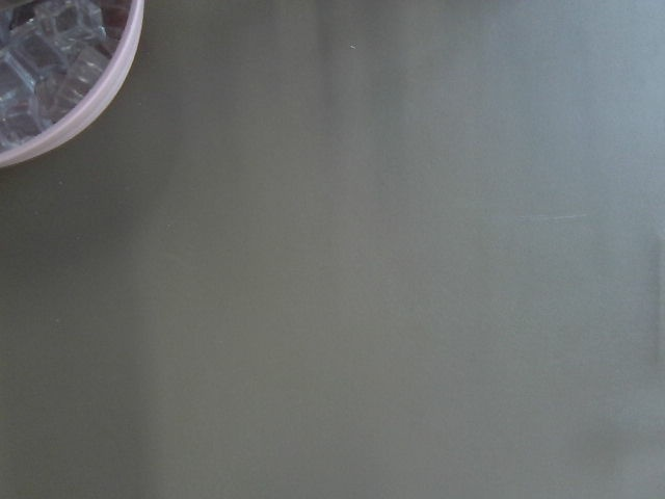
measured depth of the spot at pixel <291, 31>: 33 cm
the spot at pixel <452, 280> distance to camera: 36 cm
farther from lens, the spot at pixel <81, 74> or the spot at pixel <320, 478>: the spot at pixel <320, 478>
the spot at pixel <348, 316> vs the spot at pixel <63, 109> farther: the spot at pixel <348, 316>
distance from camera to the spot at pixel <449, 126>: 35 cm
